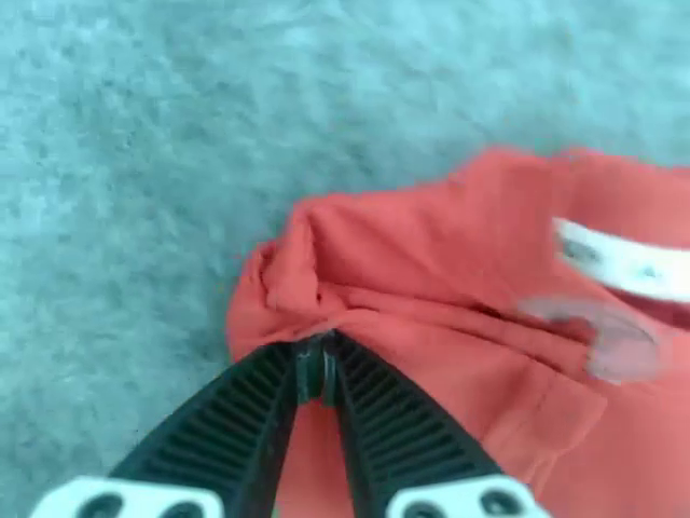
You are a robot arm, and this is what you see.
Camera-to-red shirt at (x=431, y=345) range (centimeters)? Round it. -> 12 centimetres.
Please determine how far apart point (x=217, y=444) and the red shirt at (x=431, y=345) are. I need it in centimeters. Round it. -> 5 centimetres.
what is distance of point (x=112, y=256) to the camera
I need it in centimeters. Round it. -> 12 centimetres.
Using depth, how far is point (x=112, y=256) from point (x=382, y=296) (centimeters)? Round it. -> 7 centimetres.
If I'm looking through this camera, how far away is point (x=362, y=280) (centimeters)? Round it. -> 12 centimetres.
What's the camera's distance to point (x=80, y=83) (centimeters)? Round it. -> 11 centimetres.
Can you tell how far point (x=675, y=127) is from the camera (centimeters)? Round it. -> 12 centimetres.
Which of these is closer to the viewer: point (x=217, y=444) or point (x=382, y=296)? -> Point (x=217, y=444).
